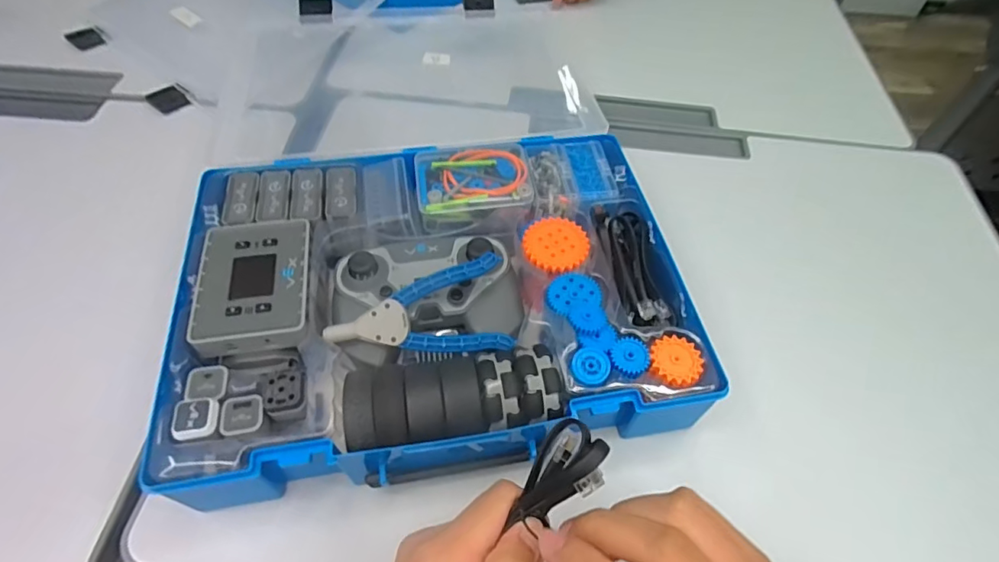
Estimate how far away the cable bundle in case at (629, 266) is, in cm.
40.8
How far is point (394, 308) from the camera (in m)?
0.36
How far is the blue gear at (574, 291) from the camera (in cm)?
38.3
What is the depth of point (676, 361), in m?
0.35
